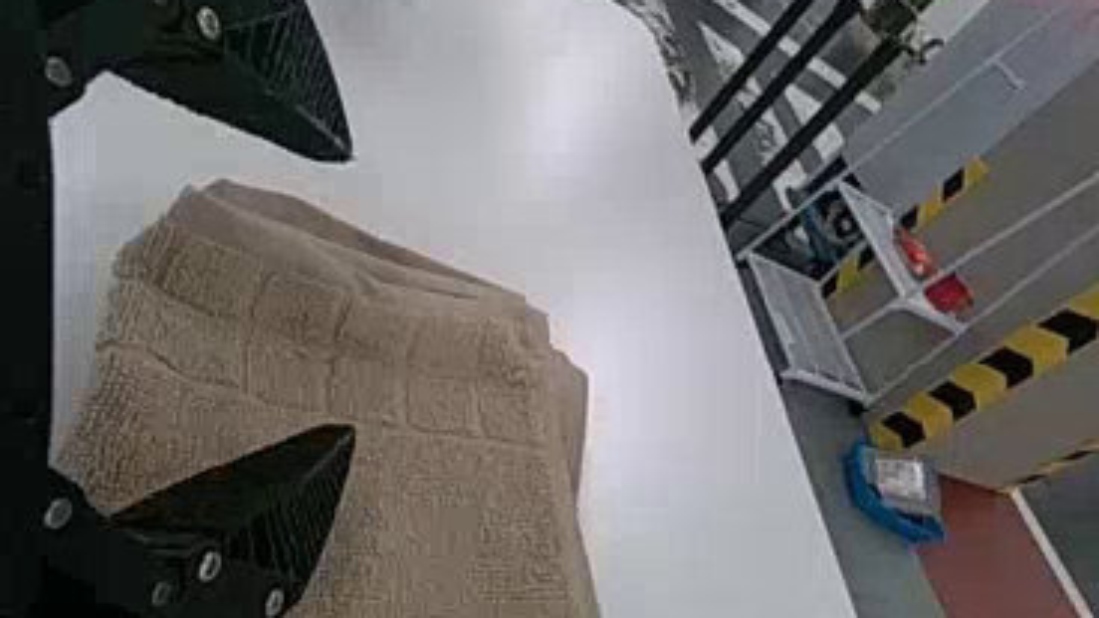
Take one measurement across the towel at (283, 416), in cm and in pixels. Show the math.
Physical size ≈ 20.7 cm
Edges: (82, 416), (583, 416)
Size in the image = 583 − 82 = 501 px
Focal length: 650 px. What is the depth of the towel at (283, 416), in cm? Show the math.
Distance = focal length × physical size / size in the image = 650 × 20.7 / 501 = 26.9 cm
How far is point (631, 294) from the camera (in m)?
0.45
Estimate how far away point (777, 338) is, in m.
2.24
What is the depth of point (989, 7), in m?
2.31
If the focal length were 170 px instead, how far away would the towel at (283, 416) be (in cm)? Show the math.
Distance = focal length × physical size / size in the image = 170 × 20.7 / 501 = 7.0 cm
